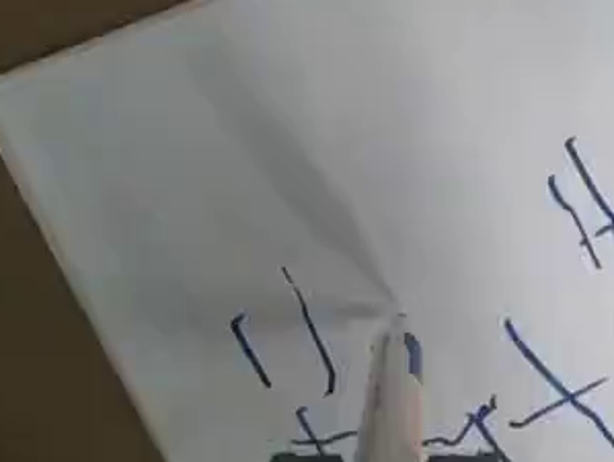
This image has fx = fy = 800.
**Question:** Find the real distance, not the image one, between the point at <350, 385> and the blue pen at <385, 438>. (Unit: inches)
**Answer:** 5.0 in

**Question:** Which lies at the greater depth: the point at <506, 173> or the blue pen at <385, 438>?
**Answer:** The point at <506, 173>

**Question:** How far away from the viewer does the point at <93, 3> sit? (Unit: inches)
**Answer:** 10.2 in

**Question:** distance from the point at <506, 173> to the point at <516, 3>? (Unit: inches)
**Answer:** 2.1 in

**Question:** Straight-line distance, the point at <132, 23> to the point at <477, 245>? (Unit: inches)
**Answer:** 5.1 in

**Question:** Find which of the point at <516, 3> and the point at <350, 385> lies farther from the camera.
**Answer:** The point at <350, 385>

